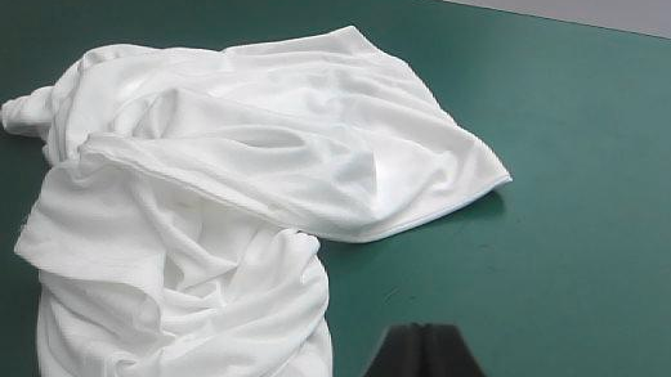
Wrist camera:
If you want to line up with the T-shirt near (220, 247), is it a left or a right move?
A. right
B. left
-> B
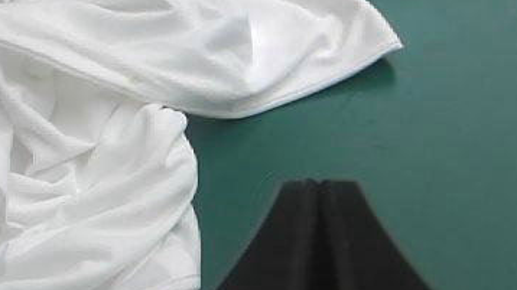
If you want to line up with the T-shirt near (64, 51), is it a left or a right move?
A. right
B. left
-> B
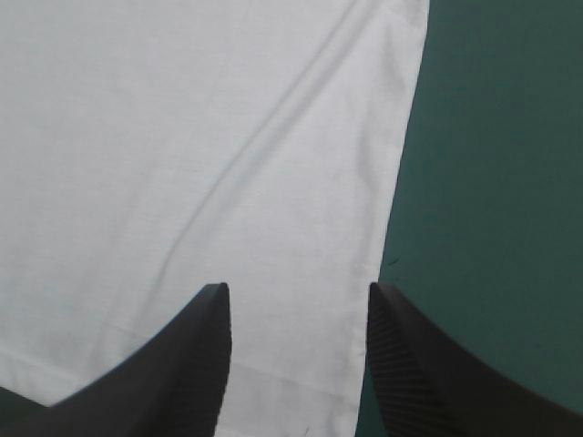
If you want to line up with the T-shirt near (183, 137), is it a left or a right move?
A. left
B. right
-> A
